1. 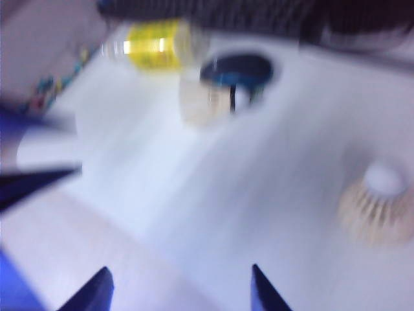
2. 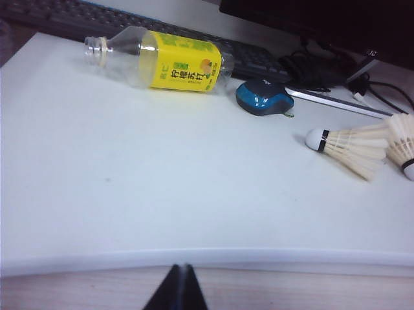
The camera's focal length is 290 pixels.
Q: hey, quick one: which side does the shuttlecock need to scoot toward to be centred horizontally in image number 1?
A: Left.
